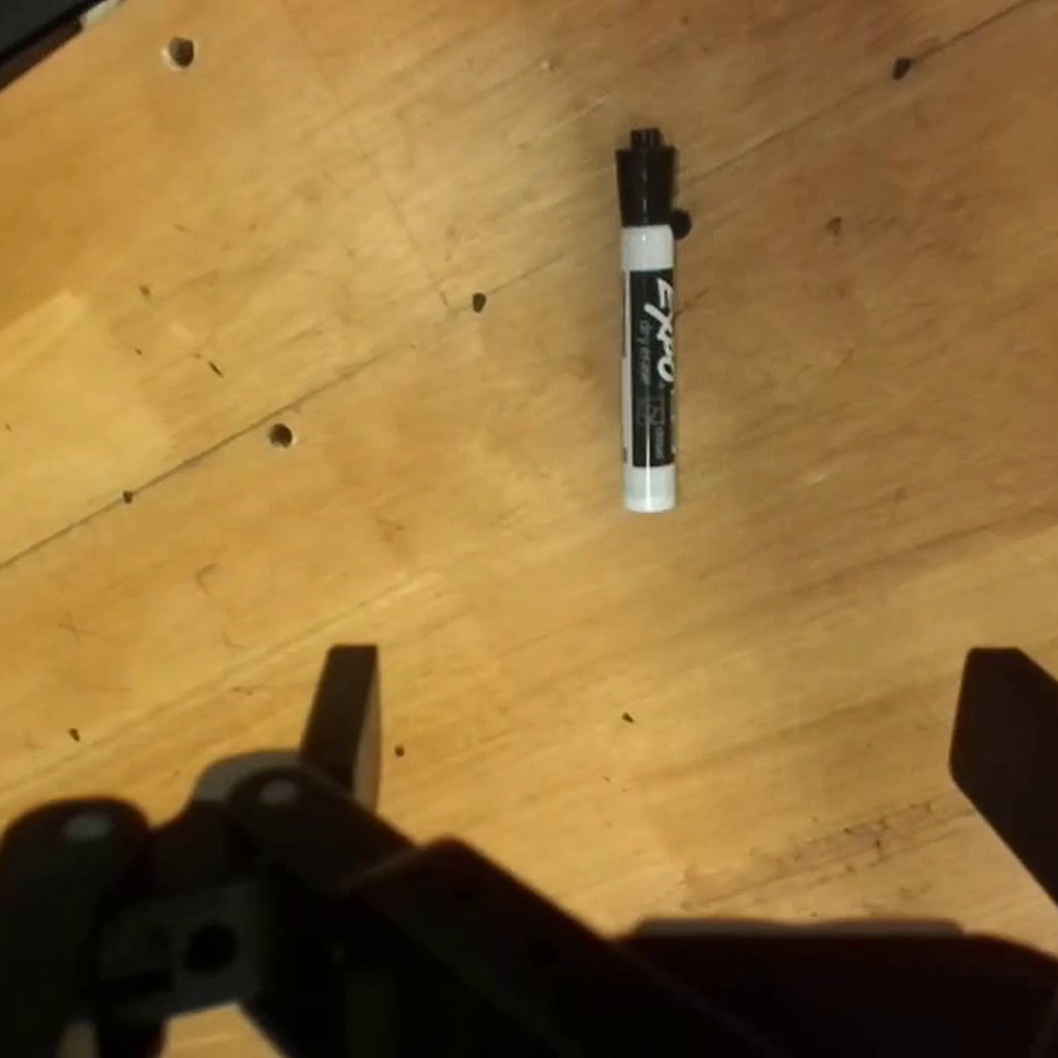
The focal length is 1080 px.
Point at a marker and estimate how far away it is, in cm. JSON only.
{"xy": [648, 324], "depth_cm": 34.4}
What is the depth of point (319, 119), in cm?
36.0
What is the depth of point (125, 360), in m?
0.40
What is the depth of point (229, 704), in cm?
44.2
